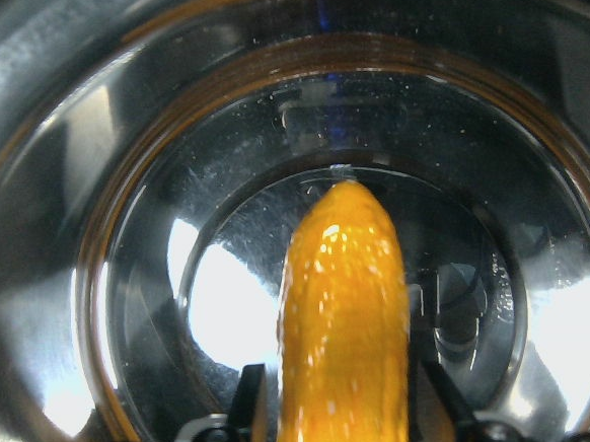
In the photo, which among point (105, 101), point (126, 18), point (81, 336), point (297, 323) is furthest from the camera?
point (81, 336)

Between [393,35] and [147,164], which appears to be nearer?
[393,35]

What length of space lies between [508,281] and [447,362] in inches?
1.65

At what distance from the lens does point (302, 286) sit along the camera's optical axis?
14.5 cm

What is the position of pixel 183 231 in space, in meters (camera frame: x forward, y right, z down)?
(0.181, -0.043, 0.004)

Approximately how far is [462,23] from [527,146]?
5.8 cm

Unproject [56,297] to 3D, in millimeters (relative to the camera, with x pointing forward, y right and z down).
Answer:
(158, -79, 25)

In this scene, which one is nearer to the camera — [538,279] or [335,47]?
[335,47]

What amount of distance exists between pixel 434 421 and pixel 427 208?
8.1 cm

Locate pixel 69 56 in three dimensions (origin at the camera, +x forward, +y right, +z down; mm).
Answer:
(103, -49, -36)

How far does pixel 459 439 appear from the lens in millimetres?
114

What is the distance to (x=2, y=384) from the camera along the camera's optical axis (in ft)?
0.471

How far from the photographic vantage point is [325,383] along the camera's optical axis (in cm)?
13.7

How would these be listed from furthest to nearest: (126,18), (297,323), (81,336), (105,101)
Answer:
1. (81,336)
2. (297,323)
3. (105,101)
4. (126,18)

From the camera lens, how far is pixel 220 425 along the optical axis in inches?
4.60

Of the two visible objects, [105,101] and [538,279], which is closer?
[105,101]

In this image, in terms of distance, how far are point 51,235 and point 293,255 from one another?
0.074 meters

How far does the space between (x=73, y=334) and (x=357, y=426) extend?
0.103 meters

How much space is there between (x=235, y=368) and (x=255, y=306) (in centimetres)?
2.8

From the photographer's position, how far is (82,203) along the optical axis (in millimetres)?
147

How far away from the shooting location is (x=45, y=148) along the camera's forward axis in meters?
0.119

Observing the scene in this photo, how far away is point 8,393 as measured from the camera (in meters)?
0.146

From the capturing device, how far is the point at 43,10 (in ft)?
0.302
